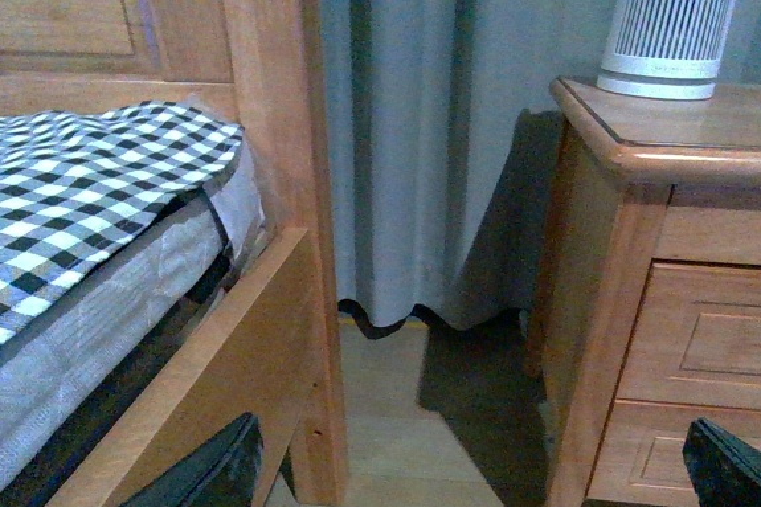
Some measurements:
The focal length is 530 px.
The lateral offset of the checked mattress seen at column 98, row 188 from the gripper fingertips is 19.2 centimeters left.
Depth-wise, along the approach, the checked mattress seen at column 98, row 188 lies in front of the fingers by 21.8 centimeters.
